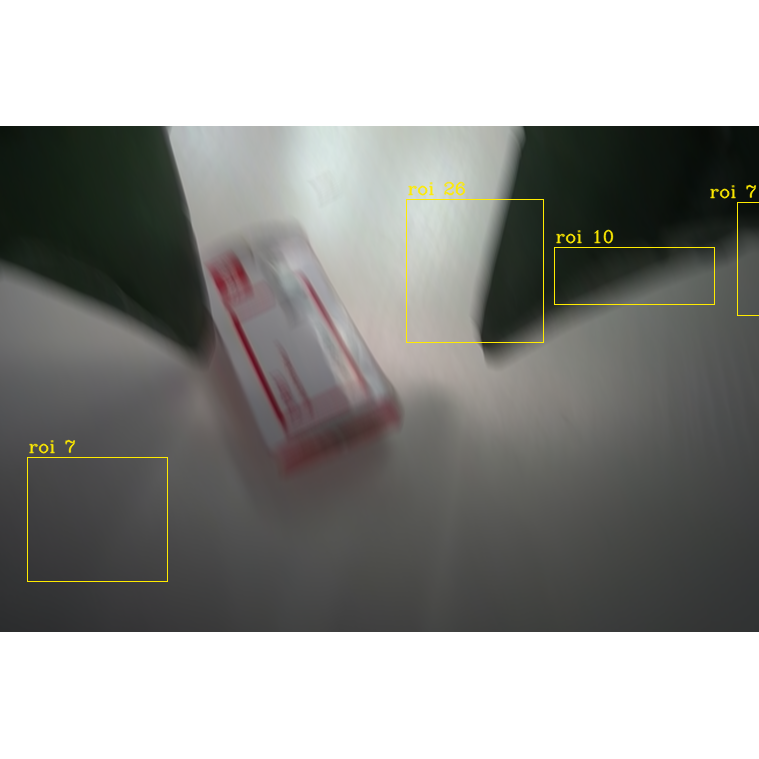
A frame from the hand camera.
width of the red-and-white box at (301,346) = 3.5 cm
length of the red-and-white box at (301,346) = 6.7 cm
